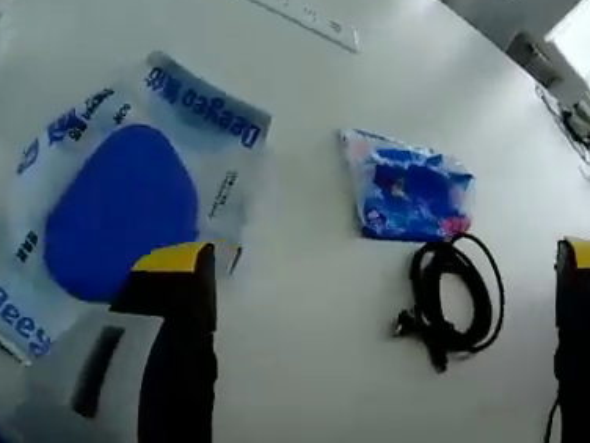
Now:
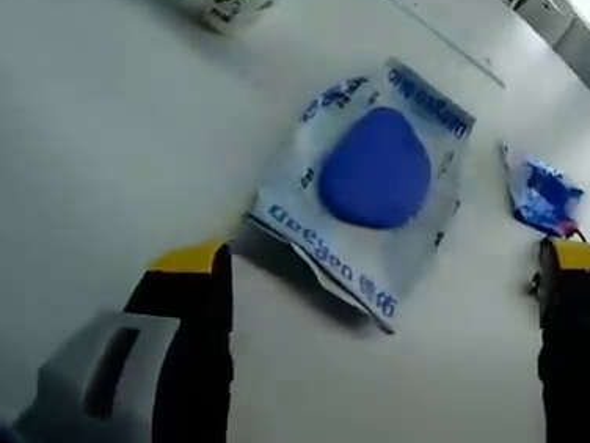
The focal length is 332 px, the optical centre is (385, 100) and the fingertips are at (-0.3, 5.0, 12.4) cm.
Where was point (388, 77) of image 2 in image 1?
[147, 80]
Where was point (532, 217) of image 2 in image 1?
[395, 227]
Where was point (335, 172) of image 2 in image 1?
[57, 233]
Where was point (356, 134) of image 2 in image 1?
[89, 173]
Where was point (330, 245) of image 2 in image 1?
[52, 336]
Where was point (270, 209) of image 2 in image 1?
out of view
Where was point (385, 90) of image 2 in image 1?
[140, 99]
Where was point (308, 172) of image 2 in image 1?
[28, 239]
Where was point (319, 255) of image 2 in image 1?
[35, 351]
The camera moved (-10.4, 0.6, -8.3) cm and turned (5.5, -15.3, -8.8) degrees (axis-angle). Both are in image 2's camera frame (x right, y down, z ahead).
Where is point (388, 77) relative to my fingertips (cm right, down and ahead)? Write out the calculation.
Same point in image 1: (147, 80)
Lens distortion: too large to triangulate
Depth by eye ≈ 29.7 cm
Right of the camera = (x − centre x) × depth / focal length = (388 − 385) × 29.7 / 332 = 0.3 cm
Down from the camera = (y − centre y) × depth / focal length = (77 − 100) × 29.7 / 332 = -2.1 cm
Offset = (right, down, depth) − fingertips = (0.3, -2.1, 29.7) − (-0.3, 5.0, 12.4) = (0.6, -7.1, 17.3) cm
Between the fingers? no
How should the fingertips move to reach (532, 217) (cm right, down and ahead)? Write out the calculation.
Same point in image 1: (395, 227)
Lens distortion: too large to triangulate
Depth by eye ≈ 31.6 cm
Right of the camera ≈ 15.8 cm
Down from the camera ≈ 12.6 cm
Offset = (right, down, depth) − fingertips = (15.8, 12.6, 31.6) − (-0.3, 5.0, 12.4) = (16.1, 7.6, 19.2) cm
Between the fingers? no
